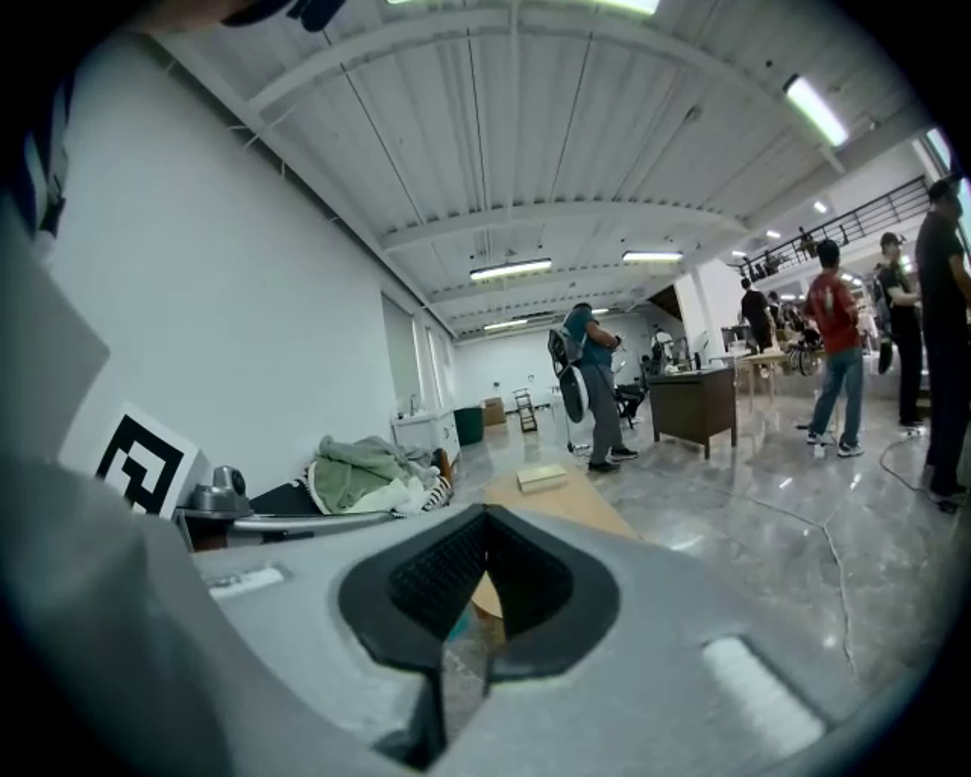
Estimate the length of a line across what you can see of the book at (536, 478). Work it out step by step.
Actual span ~ 21.0 cm
Endpoints: (519, 482), (566, 473)
Span in pixels = sqrt((566 - 519)**2 + (482 - 473)**2) = 48 px
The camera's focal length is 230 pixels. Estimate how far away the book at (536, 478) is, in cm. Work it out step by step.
Distance = focal length * actual span / span in pixels = 230 * 21.0 / 48 = 100.6 cm
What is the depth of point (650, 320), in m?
4.313
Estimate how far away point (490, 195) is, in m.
1.871
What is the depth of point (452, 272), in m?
3.336
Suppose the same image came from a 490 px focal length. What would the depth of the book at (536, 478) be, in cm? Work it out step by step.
Distance = focal length * actual span / span in pixels = 490 * 21.0 / 48 = 214.4 cm
